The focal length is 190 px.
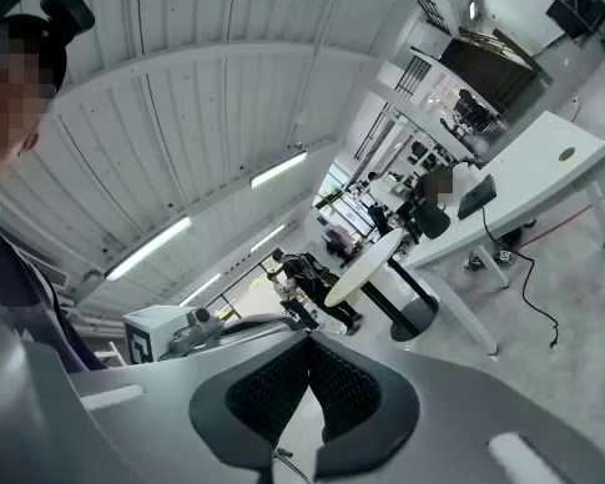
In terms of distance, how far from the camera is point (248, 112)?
197.4 cm

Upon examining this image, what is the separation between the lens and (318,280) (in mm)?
2532

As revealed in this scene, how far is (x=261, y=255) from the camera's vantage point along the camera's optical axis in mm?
5161

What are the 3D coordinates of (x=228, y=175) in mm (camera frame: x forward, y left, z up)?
(2608, 1092, 979)

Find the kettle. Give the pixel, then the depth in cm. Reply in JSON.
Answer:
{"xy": [432, 216], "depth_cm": 67.8}

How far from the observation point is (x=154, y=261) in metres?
2.632

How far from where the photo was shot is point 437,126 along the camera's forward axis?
2.454 metres

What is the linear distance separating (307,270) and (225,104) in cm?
223.9

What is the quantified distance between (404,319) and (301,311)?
149.0 centimetres

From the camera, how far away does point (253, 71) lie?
154.3 centimetres

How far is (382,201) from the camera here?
3115mm

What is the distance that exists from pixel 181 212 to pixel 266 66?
7.005ft

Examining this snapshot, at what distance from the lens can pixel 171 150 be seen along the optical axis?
161.6 cm

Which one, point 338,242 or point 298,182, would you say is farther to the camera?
point 338,242

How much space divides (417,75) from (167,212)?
9092mm

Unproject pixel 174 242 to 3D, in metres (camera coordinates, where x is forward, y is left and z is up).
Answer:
(2.725, 2.062, -0.019)

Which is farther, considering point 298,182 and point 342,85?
point 298,182

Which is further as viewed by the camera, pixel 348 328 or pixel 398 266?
pixel 348 328
